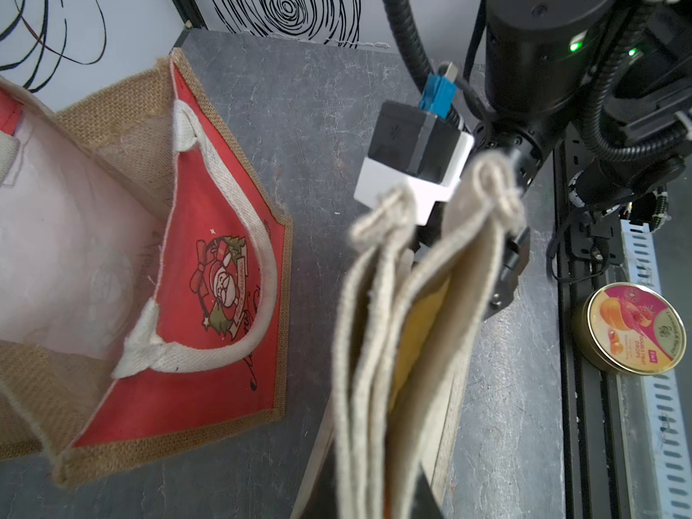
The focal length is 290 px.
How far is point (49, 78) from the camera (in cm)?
41.6
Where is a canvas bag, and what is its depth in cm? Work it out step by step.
Position in the image: (140, 377)
Edge pixels: (126, 79), (126, 469)
Size in pixels = 469 - 79 = 390 px
Actual size ≈ 23.1 cm
Depth = focal length * actual size / size in pixels = 290 * 23.1 / 390 = 17.2 cm
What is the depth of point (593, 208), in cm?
40.7
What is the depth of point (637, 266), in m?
0.398
